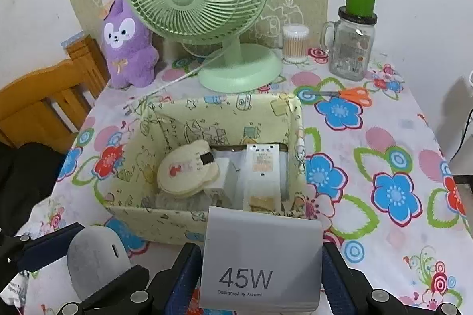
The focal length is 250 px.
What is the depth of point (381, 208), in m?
0.297
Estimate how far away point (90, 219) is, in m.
0.318
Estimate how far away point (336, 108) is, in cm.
39.8
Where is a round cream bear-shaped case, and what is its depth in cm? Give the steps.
Pixel: (187, 169)
Opposite edges: (157, 185), (213, 157)
Apparent size = sqrt((213 - 157)^2 + (185 - 157)^2) = 63 px
True size ≈ 7.7 cm
Depth = focal length * true size / apparent size = 250 * 7.7 / 63 = 30.6 cm
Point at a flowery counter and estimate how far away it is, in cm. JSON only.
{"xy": [393, 135], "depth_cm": 36.1}
